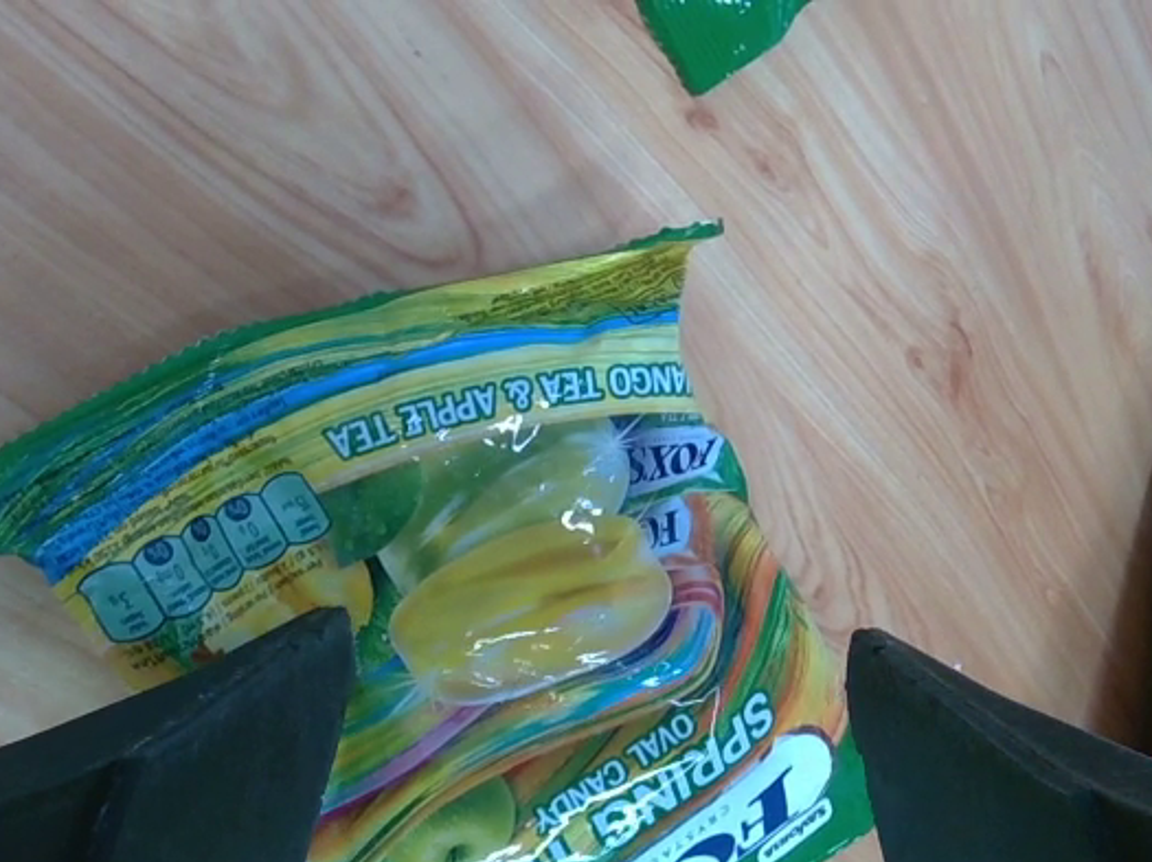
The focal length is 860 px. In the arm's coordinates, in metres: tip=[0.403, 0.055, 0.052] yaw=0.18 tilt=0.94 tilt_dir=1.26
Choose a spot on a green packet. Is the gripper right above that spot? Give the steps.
Green packet: at (595, 757)
Spot straight below the gripper: (592, 640)
Offset right in the image ≈ 0.005 m
Offset up in the image ≈ -0.023 m
Image right, in the arm's axes = (cos(yaw), sin(yaw)) = (cos(0.18), sin(0.18)) = (0.984, 0.179)
Image up, in the arm's axes = (-sin(yaw), cos(yaw)) = (-0.179, 0.984)
Move = offset right × image right + offset up × image up = 0.005 × (0.984, 0.179) + (-0.023) × (-0.179, 0.984) = (0.009, -0.022) m
New position = tip + move = (0.403, 0.055) + (0.009, -0.022) = (0.412, 0.033) m
Length of the move = √(0.009² + (-0.022)²) = 0.024 m
Lined up (within 0.02 m)? 0.024 ≥ 0.02, so no
